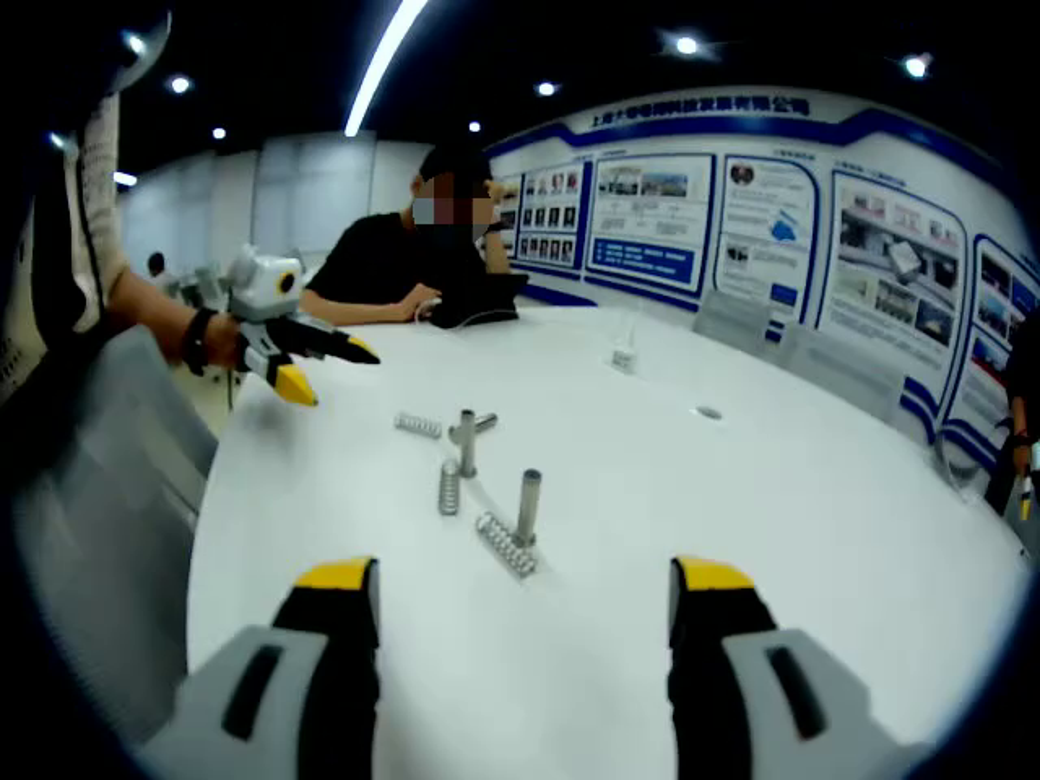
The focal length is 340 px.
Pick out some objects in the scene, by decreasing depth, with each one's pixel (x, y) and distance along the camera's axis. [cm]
wall poster: [550, 221], 306.5 cm
wall poster: [650, 213], 213.3 cm
gray chair: [740, 324], 161.8 cm
wall poster: [766, 246], 150.0 cm
black tablet: [485, 298], 75.7 cm
metal spring: [416, 424], 33.0 cm
metal pin: [467, 428], 26.0 cm
metal spring: [449, 493], 24.5 cm
metal spring: [489, 528], 21.7 cm
metal pin: [532, 478], 19.9 cm

